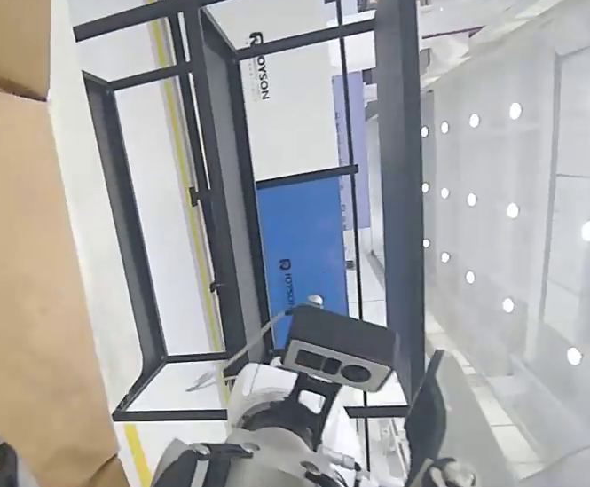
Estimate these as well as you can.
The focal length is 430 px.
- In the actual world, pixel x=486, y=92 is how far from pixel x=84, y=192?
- about 6.20 m
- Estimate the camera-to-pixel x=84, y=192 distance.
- about 0.57 m
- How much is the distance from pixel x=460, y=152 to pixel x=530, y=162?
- about 1.13 m
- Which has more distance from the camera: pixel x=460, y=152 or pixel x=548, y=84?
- pixel x=460, y=152
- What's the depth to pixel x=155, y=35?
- about 2.86 m
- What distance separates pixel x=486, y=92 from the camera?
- about 5.94 m
